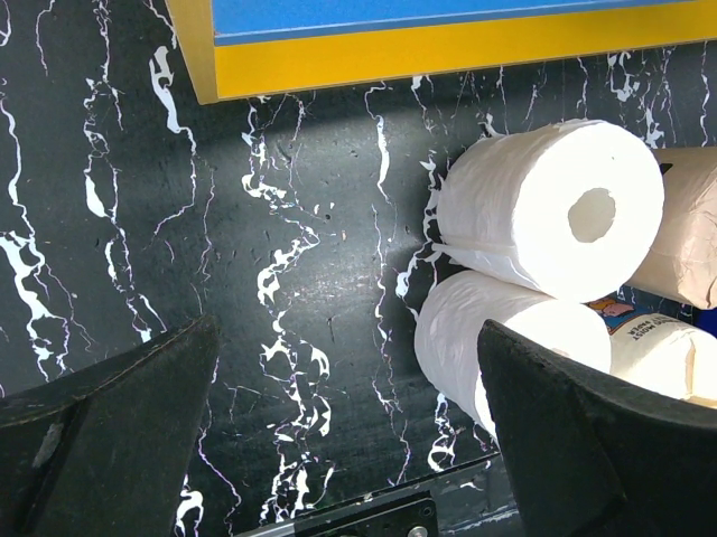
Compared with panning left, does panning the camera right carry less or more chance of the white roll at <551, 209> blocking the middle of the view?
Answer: More
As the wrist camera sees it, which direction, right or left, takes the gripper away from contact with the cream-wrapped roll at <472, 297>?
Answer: Left
